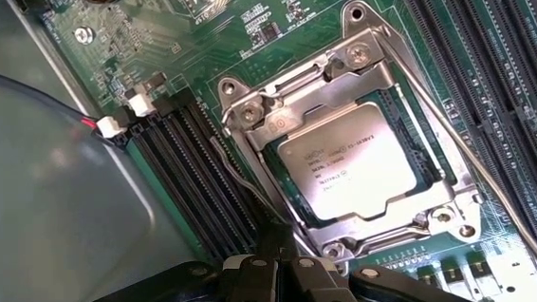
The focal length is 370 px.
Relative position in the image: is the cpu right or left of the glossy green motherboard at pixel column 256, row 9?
right

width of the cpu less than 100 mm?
Yep

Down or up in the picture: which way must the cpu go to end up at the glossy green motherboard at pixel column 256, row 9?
up

